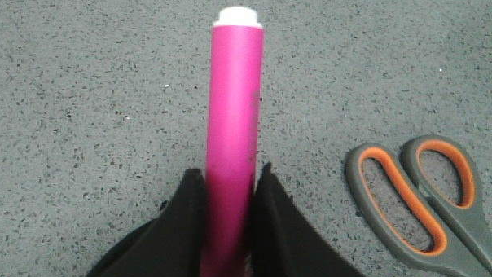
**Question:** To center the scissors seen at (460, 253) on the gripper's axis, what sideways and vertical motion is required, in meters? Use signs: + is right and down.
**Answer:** (0.120, 0.083)

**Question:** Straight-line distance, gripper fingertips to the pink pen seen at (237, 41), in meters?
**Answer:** 0.047

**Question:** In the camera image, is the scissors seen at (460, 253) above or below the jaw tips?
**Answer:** below

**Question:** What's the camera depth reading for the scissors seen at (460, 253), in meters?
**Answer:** 0.210

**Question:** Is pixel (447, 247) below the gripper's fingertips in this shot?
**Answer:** yes

